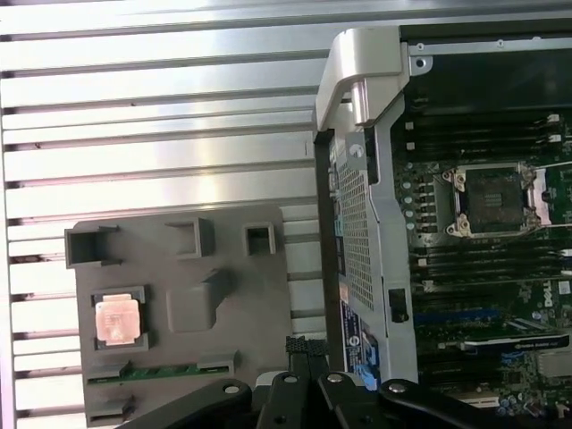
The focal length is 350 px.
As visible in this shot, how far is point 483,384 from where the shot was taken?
0.35 metres

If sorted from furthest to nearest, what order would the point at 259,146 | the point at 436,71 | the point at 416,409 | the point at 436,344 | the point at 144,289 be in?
the point at 259,146
the point at 144,289
the point at 436,344
the point at 436,71
the point at 416,409

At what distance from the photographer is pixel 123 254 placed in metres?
0.36

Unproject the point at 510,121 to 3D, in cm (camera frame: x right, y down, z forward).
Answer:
(23.5, -10.2, 36.6)

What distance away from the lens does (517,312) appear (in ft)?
1.18

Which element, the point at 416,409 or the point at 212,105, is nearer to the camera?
the point at 416,409

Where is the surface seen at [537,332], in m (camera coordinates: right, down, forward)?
(0.210, 0.095, 0.291)

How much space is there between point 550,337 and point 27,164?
522 millimetres

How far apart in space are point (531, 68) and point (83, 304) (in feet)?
1.47

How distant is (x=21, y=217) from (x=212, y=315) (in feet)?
0.91

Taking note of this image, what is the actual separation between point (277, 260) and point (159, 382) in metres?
0.17

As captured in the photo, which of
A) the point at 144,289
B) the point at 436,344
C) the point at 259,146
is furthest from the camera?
the point at 259,146

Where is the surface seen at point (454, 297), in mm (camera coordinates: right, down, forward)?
(172, 80, 357)

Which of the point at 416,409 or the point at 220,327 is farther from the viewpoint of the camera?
the point at 220,327

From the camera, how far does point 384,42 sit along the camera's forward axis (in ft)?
0.69

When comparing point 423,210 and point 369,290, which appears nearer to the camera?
point 369,290

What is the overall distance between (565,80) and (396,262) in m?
0.23

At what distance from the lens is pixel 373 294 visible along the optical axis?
0.23m

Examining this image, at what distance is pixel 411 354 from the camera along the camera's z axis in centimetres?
20.4

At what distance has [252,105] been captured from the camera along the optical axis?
0.38 m

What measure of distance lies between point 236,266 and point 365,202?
178 millimetres

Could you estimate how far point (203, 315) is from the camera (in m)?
0.23

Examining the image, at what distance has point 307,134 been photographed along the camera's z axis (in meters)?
0.38
